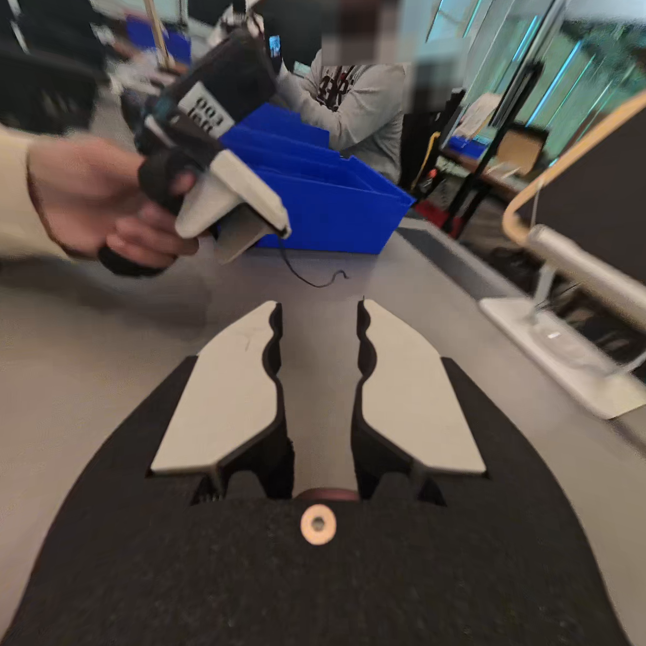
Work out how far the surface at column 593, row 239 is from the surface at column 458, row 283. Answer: Roughly 19.8 cm
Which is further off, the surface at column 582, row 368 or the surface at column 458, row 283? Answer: The surface at column 458, row 283
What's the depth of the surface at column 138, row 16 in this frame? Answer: Roughly 142.5 cm
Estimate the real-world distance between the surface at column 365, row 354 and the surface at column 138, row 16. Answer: Roughly 221.4 cm
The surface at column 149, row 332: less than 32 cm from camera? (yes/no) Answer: Yes
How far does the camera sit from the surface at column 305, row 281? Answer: Roughly 37.5 cm
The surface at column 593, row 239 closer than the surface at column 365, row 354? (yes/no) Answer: No
